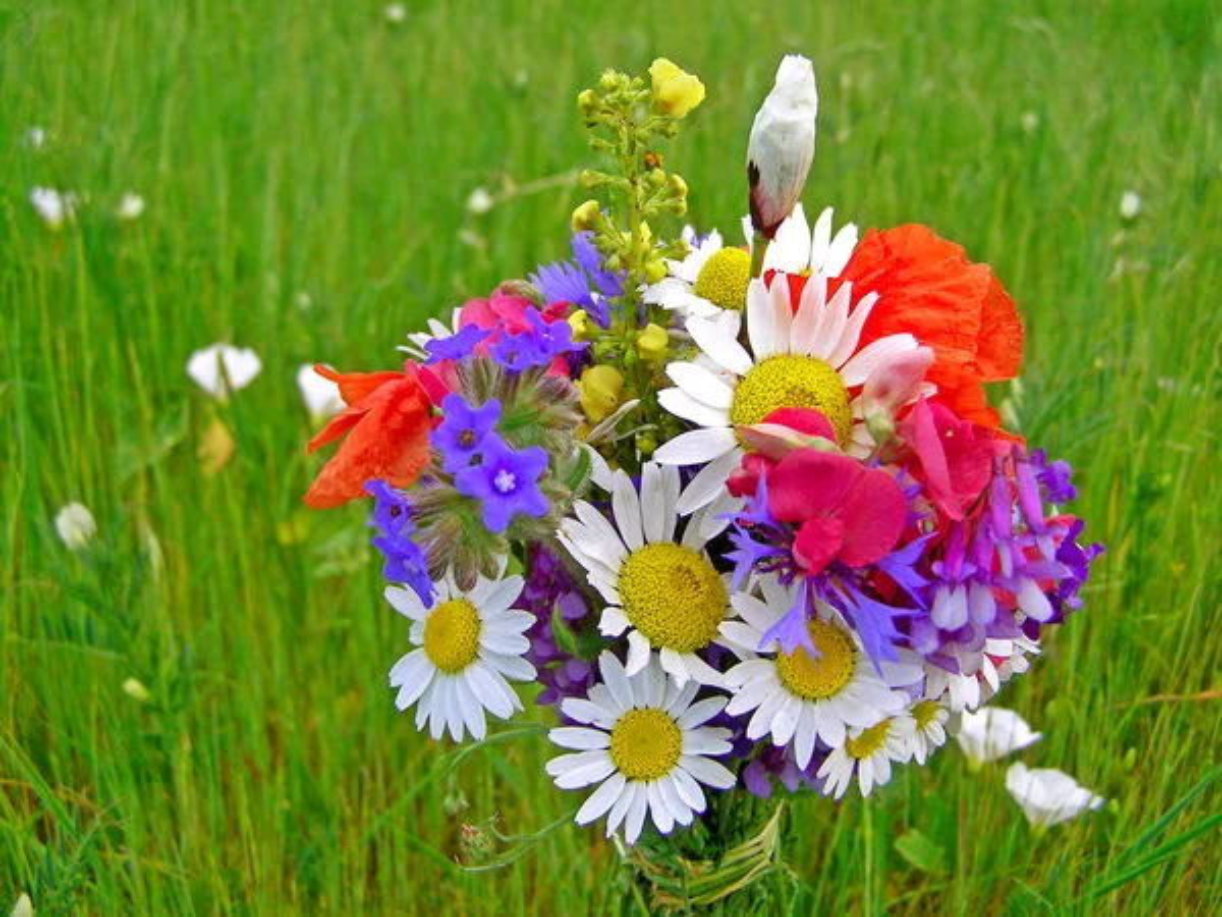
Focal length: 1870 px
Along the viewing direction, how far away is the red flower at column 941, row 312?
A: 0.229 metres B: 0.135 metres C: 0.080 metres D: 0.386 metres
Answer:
D: 0.386 metres
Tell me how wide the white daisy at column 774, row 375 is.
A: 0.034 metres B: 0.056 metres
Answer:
B: 0.056 metres
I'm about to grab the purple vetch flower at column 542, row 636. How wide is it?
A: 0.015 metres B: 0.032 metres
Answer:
A: 0.015 metres
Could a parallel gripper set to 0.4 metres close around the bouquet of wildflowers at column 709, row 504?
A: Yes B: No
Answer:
A: Yes
